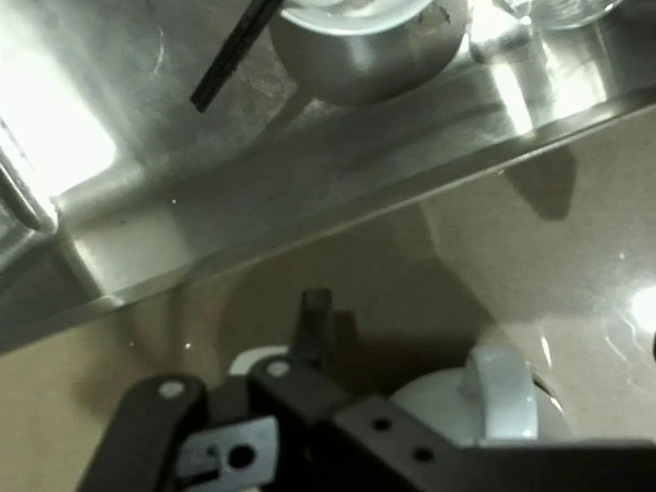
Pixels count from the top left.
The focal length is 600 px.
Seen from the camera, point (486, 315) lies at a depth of 20.0 cm.
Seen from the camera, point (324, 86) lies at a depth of 35.4 cm.
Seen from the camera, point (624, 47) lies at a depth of 30.7 cm.
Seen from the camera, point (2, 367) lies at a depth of 22.6 cm.
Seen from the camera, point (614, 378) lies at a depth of 20.5 cm.
